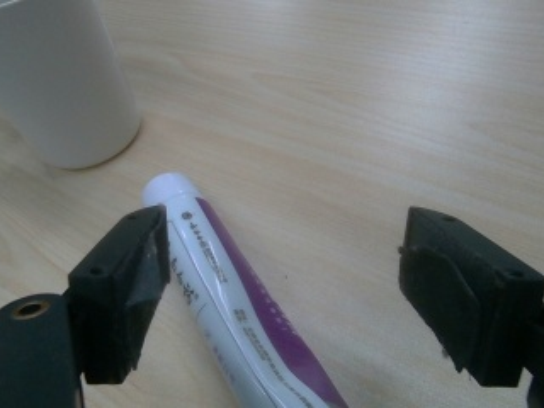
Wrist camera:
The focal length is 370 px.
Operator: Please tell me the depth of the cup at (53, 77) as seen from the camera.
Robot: 6.9 in
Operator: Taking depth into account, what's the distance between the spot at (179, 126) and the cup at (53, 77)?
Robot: 3.2 in
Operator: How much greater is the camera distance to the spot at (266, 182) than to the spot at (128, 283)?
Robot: 5.3 in
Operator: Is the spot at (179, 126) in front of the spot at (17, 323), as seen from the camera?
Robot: no
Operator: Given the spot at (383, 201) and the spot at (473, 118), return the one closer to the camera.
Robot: the spot at (383, 201)
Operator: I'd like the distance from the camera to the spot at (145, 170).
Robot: 8.6 in
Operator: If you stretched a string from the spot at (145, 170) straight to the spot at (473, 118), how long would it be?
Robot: 7.7 in
